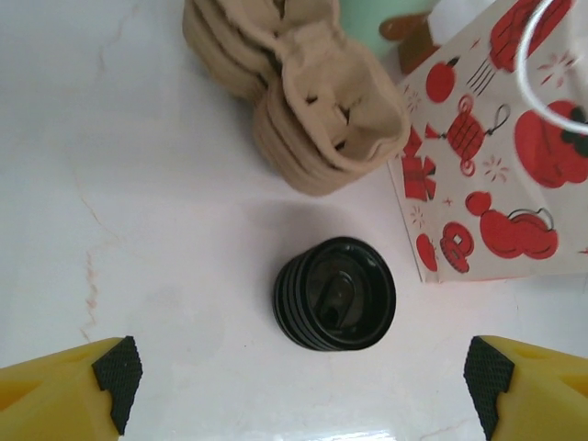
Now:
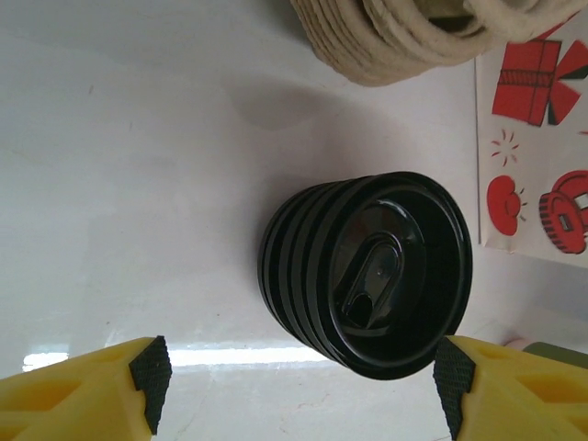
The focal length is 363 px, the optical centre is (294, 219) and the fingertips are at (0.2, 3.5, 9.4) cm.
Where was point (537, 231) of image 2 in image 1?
[446, 263]
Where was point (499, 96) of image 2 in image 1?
[406, 187]
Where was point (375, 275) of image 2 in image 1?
[337, 295]
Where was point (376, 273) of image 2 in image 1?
[337, 294]
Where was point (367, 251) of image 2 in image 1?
[330, 283]
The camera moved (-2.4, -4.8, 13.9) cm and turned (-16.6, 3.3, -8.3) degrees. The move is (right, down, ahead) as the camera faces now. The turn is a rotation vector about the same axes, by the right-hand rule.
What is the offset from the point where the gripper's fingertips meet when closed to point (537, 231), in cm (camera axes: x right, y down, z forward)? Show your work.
Match in image 1: (446, 263)
Lens distortion: small
With the camera's turn undone = (446, 263) rotated by (16.6, -3.3, 8.3) degrees = (422, 177)
Shift in x = 422 - 537 = -115 px
Pixels from centre = 422 - 294 = 128 px
Depth = (focal length * move right - pixels from centre * move ahead) / shift = (363 * (-2.4) - 128 * 13.9) / (-115) = (-871.2 - 1779.2) / (-115) = -2650.4 / (-115) = 23.0 cm
Right of the camera: about 15.6 cm
Down from the camera: about 0.7 cm
From the fingertips = (right, down, depth) - fingertips = (15.6, 0.7, 23.0) - (0.2, 3.5, 9.4) = (15.4, -2.8, 13.6) cm
Between the fingers? no
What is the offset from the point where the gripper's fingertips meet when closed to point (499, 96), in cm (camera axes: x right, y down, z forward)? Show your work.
Match in image 1: (406, 187)
Lens distortion: small
With the camera's turn undone = (406, 187) rotated by (16.6, -3.3, 8.3) degrees = (401, 93)
Shift in x = 401 - 499 = -98 px
Pixels from centre = 401 - 294 = 107 px
Depth = (focal length * move right - pixels from centre * move ahead) / shift = (363 * (-2.4) - 107 * 13.9) / (-98) = (-871.2 - 1487.3) / (-98) = -2358.5 / (-98) = 24.1 cm
Right of the camera: about 13.8 cm
Down from the camera: about -8.3 cm
From the fingertips = (right, down, depth) - fingertips = (13.8, -8.3, 24.1) - (0.2, 3.5, 9.4) = (13.6, -11.8, 14.7) cm
Between the fingers? no
